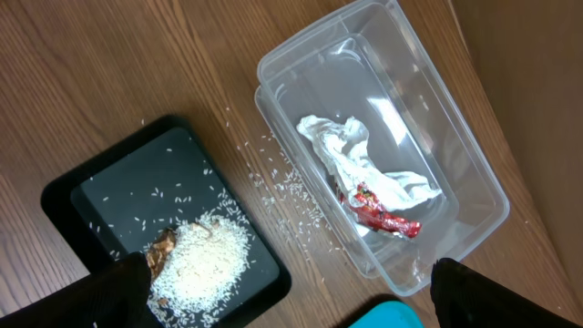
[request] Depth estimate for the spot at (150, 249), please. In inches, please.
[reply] Roughly 14.6 in.
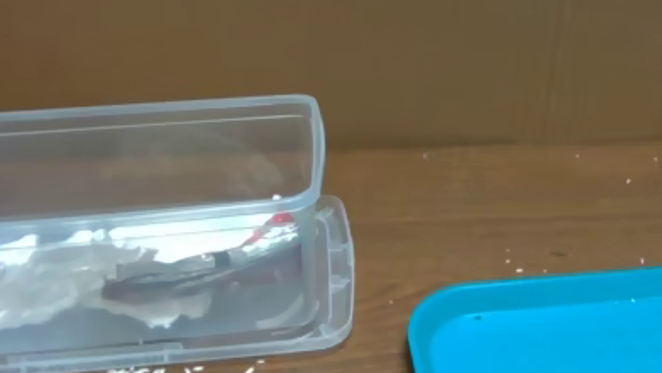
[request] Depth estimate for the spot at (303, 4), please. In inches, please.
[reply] Roughly 22.2 in.
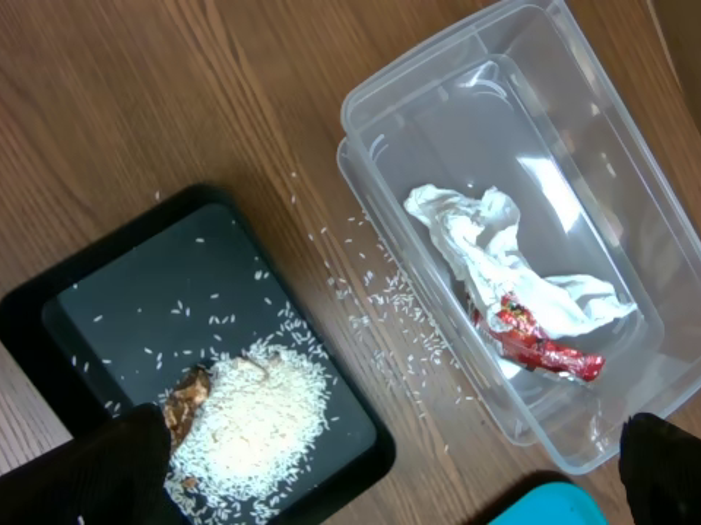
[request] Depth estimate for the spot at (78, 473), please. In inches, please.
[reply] Roughly 2.9 in.
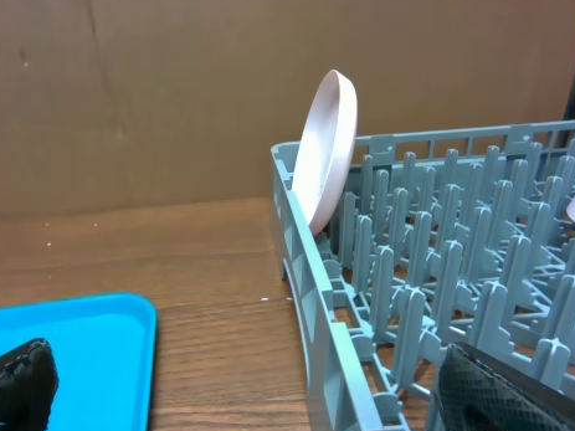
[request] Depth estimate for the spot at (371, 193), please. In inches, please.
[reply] Roughly 20.7 in.
